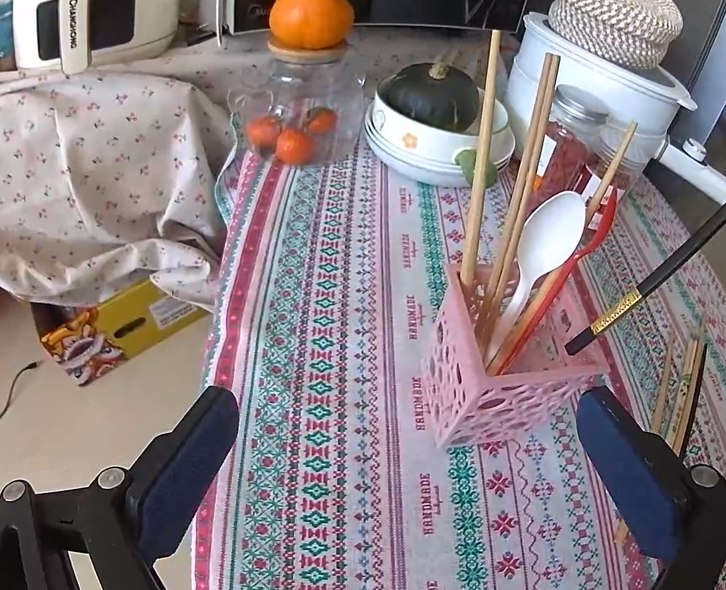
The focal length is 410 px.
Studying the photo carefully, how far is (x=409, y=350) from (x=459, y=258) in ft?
0.372

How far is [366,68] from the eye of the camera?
1.703 feet

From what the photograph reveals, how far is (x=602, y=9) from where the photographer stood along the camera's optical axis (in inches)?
10.71

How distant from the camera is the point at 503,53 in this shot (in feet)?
1.953

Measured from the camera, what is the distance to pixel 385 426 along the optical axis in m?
0.261

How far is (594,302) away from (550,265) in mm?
181

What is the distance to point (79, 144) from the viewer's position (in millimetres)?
358

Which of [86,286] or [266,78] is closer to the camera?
[266,78]

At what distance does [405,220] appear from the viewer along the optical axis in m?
0.389

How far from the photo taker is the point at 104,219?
441 mm

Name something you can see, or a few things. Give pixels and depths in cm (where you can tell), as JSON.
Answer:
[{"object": "red spoon", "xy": [608, 220], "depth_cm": 19.6}, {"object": "black chopstick", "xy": [688, 244]}, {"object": "white spoon", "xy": [545, 241], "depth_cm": 20.9}, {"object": "patterned tablecloth", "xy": [356, 490], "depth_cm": 23.0}, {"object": "pink lattice utensil holder", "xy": [492, 390], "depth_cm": 19.0}, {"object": "green squash", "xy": [435, 104], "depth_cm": 37.2}]

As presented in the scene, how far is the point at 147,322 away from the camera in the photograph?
0.571 metres

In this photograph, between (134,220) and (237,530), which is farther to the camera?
(134,220)

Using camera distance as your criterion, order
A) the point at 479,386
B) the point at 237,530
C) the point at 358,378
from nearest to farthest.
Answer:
the point at 479,386
the point at 237,530
the point at 358,378

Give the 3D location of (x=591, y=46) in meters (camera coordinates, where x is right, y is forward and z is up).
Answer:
(0.236, 0.324, 0.265)

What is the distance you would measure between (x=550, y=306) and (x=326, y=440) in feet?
0.536

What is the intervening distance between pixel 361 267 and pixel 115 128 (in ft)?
1.069

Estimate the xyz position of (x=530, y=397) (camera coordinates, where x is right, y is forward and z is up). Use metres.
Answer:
(0.092, 0.208, -0.058)
